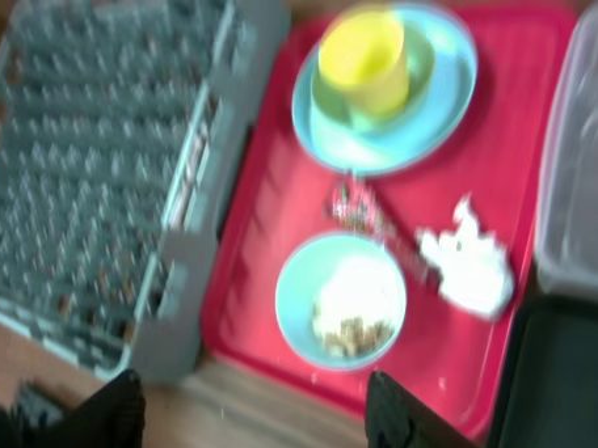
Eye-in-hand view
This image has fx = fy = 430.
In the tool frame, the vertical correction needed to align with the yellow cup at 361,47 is 6.6cm up.
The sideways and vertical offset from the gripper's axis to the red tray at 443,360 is 16.0cm right and 17.7cm down.
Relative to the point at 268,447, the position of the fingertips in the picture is higher.
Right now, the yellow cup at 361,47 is 35.3cm from the gripper tips.
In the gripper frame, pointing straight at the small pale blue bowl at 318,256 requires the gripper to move down.
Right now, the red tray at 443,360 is 31.9cm from the gripper tips.
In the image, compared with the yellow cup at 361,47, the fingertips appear lower.
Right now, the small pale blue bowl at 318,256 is 32.4cm from the gripper tips.
